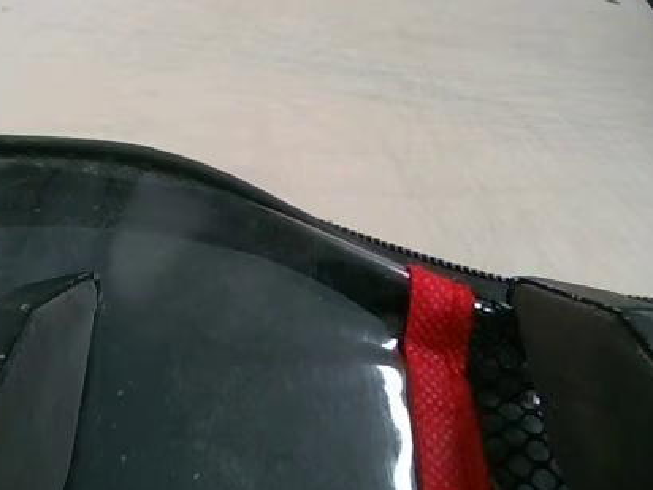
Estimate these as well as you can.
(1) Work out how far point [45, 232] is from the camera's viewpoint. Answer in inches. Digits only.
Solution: 4.4
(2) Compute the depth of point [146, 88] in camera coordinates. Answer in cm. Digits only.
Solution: 17.2
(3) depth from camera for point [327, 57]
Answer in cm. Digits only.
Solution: 19.4
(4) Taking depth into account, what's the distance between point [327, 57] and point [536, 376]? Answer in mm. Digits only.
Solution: 128
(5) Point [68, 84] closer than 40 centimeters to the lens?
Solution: Yes.
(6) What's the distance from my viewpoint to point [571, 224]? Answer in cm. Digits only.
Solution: 16.3
